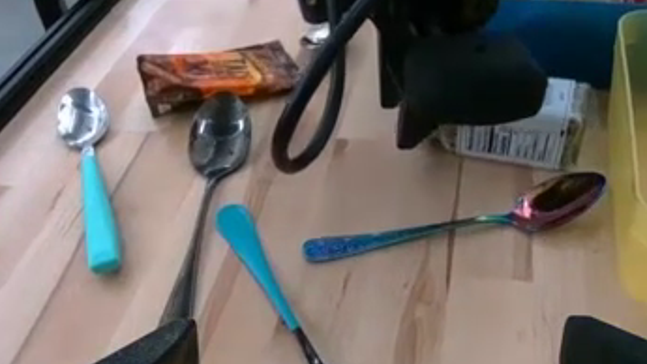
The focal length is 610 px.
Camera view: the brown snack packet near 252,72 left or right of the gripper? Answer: left
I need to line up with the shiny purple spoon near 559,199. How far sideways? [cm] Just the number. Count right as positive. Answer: 12.2
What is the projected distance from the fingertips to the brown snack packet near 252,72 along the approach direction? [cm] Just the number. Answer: 39.8
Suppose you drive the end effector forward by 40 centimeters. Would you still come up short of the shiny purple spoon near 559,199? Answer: Nope.
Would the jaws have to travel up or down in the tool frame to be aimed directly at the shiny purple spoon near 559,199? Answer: down
